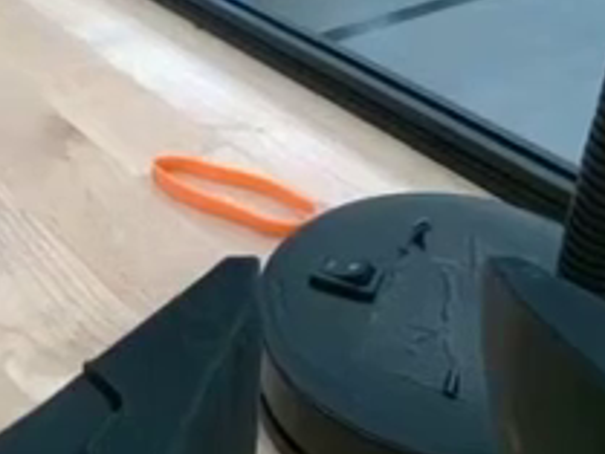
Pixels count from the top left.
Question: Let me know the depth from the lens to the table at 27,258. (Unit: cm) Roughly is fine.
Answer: 34 cm

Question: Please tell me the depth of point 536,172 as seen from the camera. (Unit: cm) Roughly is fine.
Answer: 39 cm

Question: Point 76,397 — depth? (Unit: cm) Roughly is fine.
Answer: 7 cm

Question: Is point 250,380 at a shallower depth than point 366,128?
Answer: Yes

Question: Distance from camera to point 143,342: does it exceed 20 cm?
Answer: No

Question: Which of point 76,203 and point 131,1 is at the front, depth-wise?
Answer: Point 76,203

